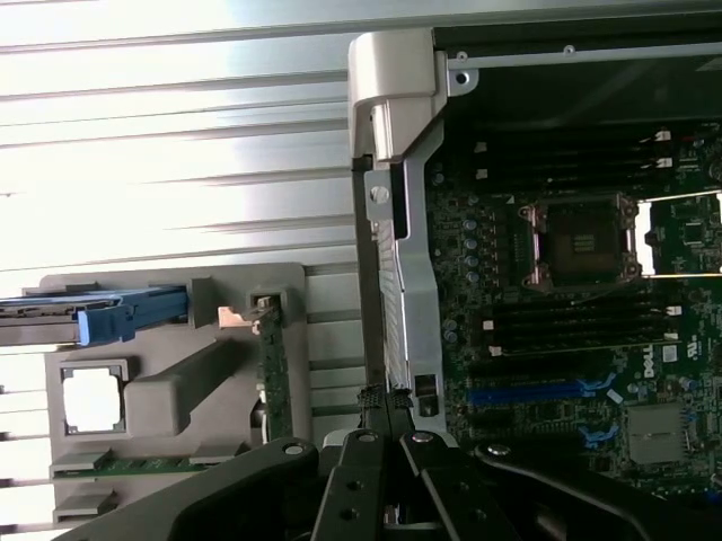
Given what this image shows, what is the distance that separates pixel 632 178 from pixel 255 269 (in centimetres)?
31.2

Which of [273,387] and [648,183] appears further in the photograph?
[648,183]

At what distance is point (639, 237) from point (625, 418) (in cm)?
14.8

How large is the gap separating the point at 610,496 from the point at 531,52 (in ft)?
0.61

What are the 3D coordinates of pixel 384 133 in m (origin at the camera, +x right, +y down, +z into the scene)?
(0.011, -0.067, 0.209)

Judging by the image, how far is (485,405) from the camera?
35.7 cm

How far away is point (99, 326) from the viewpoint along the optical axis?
213mm

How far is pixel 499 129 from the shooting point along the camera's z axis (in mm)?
341

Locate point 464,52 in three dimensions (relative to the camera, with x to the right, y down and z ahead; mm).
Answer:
(47, -102, 200)

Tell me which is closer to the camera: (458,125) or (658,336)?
(458,125)

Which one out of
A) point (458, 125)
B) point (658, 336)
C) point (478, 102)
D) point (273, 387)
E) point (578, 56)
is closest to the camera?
point (578, 56)

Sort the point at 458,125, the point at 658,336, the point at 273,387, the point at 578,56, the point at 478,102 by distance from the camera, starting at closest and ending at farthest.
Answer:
the point at 578,56 → the point at 478,102 → the point at 273,387 → the point at 458,125 → the point at 658,336

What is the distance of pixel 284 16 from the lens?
36.2 cm

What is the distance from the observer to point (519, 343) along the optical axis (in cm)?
34.7

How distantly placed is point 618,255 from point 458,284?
0.13m

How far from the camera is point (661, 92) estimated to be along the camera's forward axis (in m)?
0.29

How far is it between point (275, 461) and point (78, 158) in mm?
377

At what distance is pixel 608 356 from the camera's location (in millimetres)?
357

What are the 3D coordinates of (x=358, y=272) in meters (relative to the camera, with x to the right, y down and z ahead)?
(-0.001, -0.003, 0.372)

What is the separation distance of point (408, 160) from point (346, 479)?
16.3cm

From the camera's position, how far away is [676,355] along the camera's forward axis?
1.174ft

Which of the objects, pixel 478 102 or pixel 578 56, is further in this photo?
pixel 478 102

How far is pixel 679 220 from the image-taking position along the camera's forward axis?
355mm
